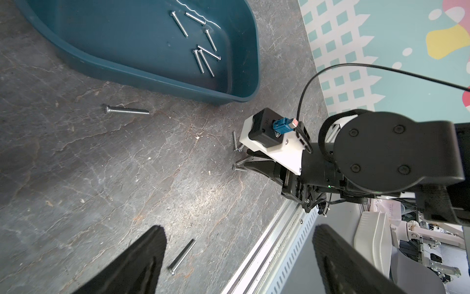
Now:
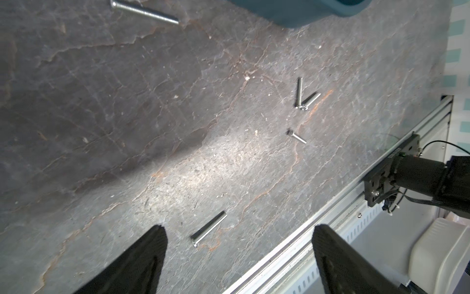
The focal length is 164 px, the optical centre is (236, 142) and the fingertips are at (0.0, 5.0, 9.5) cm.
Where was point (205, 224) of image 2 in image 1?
[179, 253]
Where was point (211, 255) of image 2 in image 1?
[186, 282]
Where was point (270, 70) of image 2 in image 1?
[212, 130]
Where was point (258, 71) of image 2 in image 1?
[204, 132]
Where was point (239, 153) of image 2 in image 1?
[199, 190]
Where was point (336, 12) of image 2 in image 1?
[239, 101]
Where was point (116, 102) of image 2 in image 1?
[107, 169]
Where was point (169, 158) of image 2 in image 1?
[146, 203]
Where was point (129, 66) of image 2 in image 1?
[116, 144]
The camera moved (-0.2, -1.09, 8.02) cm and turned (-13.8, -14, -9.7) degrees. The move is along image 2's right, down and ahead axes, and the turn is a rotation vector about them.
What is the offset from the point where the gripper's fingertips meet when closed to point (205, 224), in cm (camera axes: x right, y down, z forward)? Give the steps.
In image 1: (179, 253)
Lens distortion: small
Corrected for the turn = (179, 253) rotated by (13.8, 14, 9.7) degrees = (213, 192)
Disparity in y = 192 - 224 = -32 px
Pixels from centre = 192 - 142 = 50 px
Depth = (focal length × move down - pixels from centre × move ahead) / disparity = (164 × (-1.09) - 50 × 8.02) / (-32) = (-178.76 - 401) / (-32) = -579.76 / (-32) = 18.1 cm
Right of the camera ≈ -3.4 cm
Down from the camera ≈ 8.4 cm
Offset = (right, down, depth) - fingertips = (-3.4, 8.4, 18.1) - (0.0, 5.0, 9.5) = (-3.4, 3.4, 8.6) cm
Is that point where the fingertips would close? no
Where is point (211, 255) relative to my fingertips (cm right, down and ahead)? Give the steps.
In image 1: (186, 282)
Lens distortion: small
Corrected for the turn = (186, 282) rotated by (13.8, 14, 9.7) degrees = (216, 215)
Disparity in y = 215 - 255 = -40 px
Pixels from centre = 215 - 142 = 73 px
Depth = (focal length × move down - pixels from centre × move ahead) / disparity = (164 × (-1.09) - 73 × 8.02) / (-40) = (-178.76 - 585.46) / (-40) = -764.22 / (-40) = 19.1 cm
Right of the camera ≈ -3.0 cm
Down from the camera ≈ 12.3 cm
Offset = (right, down, depth) - fingertips = (-3.0, 12.3, 19.1) - (0.0, 5.0, 9.5) = (-3.0, 7.3, 9.6) cm
Is that point where the fingertips would close? no
